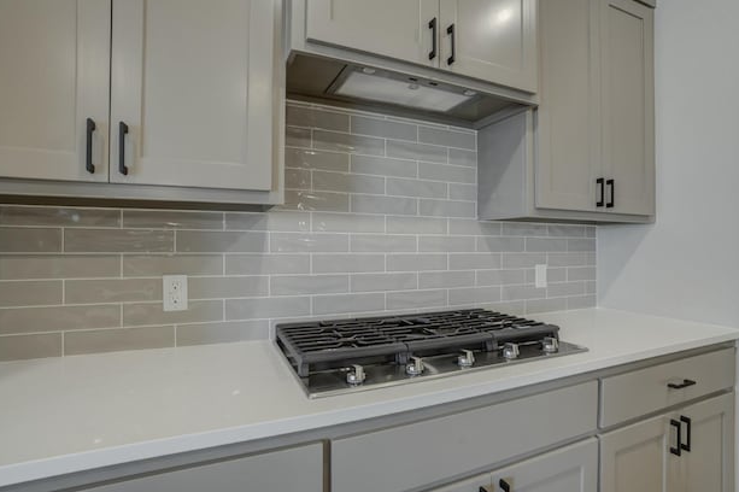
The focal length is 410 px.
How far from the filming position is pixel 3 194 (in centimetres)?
99

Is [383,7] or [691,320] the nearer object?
[383,7]

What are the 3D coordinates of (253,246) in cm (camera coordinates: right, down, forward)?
(-41, 0, 146)

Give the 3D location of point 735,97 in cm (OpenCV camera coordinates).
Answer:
(150, -61, 166)

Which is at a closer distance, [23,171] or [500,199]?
[23,171]

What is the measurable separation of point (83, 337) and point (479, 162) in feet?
5.41

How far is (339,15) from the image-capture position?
3.95ft

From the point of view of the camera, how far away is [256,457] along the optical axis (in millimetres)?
821

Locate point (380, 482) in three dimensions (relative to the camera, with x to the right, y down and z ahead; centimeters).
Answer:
(2, 54, 93)

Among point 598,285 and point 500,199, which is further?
point 598,285

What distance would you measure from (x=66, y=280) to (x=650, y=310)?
2.40 m

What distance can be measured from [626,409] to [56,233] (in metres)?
1.86

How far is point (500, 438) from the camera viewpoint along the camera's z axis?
1087 millimetres

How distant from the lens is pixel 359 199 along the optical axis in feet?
5.37

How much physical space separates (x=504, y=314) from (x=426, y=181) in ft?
2.25

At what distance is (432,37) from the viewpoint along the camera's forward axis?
51.9 inches

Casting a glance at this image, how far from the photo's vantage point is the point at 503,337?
1.31 metres

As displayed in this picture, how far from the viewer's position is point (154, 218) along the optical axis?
4.40 ft

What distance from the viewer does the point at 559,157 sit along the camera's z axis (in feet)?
5.46

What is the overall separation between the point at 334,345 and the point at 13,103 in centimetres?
96

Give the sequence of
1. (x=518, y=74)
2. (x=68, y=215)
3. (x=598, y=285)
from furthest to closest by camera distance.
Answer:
1. (x=598, y=285)
2. (x=518, y=74)
3. (x=68, y=215)

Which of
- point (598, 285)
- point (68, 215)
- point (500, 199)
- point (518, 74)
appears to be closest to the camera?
point (68, 215)

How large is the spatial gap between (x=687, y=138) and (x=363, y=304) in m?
1.62
